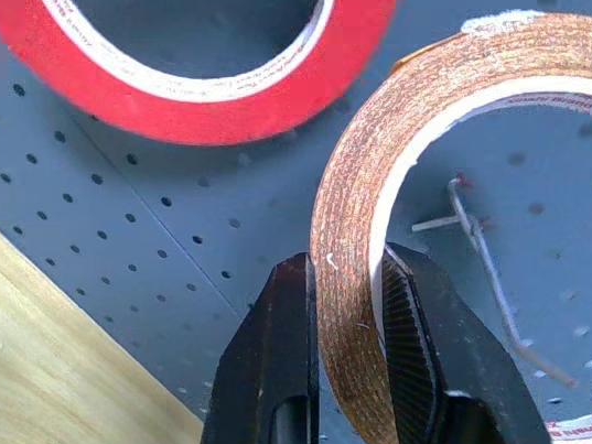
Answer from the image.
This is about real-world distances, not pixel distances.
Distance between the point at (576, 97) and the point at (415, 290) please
2.4 inches
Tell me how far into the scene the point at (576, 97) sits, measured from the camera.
3.8 inches
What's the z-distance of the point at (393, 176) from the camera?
3.9 inches
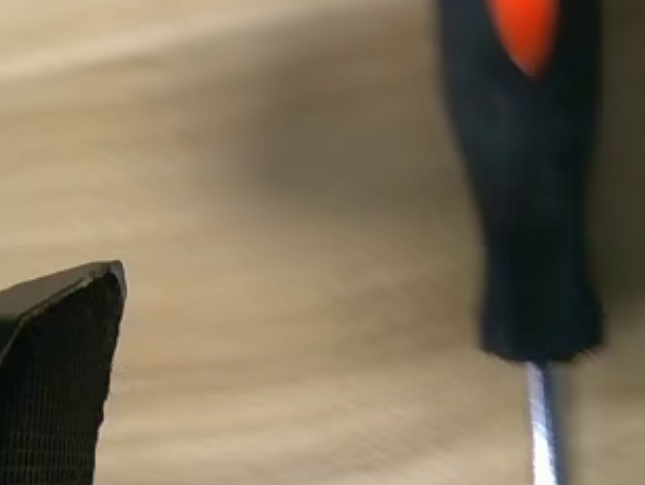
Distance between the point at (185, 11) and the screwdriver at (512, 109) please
2.5 inches
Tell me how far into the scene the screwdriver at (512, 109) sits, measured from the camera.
4.8 inches
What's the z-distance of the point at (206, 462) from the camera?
5.9 inches
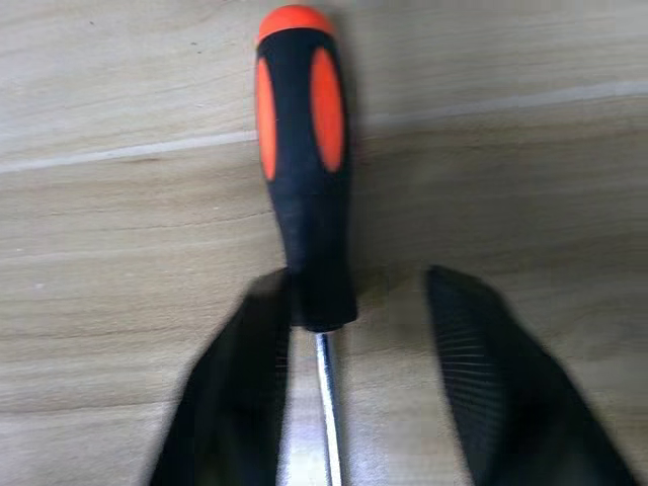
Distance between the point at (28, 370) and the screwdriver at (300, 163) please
4.5 inches
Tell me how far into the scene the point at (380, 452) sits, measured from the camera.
4.8 inches
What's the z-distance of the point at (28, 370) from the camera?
5.2 inches
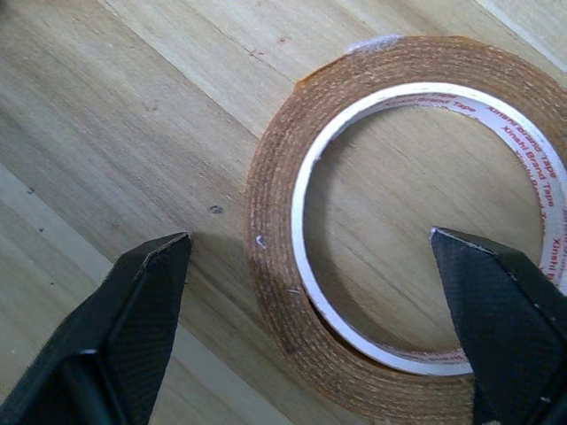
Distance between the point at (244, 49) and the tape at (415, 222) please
3.0 inches
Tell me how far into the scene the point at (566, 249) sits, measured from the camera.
3.7 inches
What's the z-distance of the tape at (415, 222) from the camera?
4.2 inches
